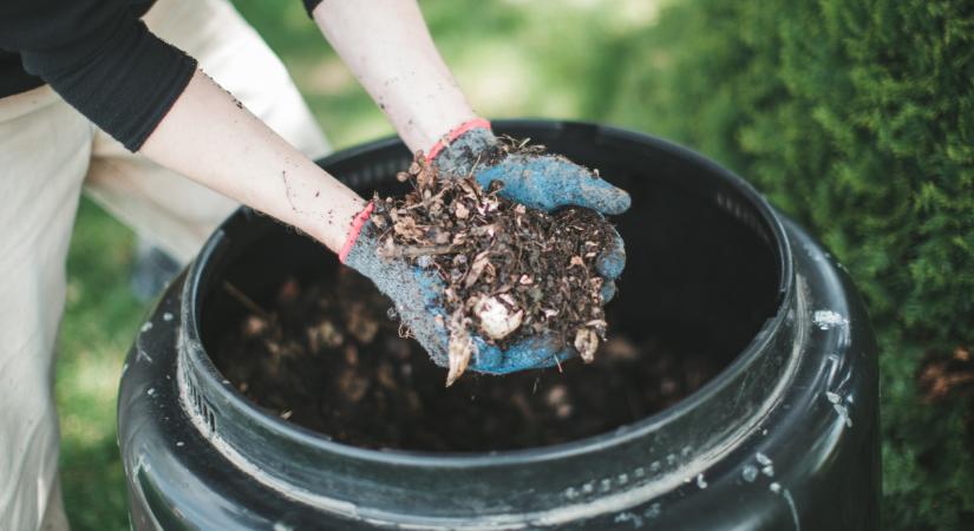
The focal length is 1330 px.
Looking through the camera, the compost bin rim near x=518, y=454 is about 1.1 m away.
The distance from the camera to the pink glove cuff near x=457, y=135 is 1.4 m.
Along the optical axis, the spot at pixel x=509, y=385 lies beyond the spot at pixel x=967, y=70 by 0.3 m.
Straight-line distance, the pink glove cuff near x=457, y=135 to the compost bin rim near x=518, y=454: 0.4 m.
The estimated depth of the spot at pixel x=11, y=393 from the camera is 1.5 m.
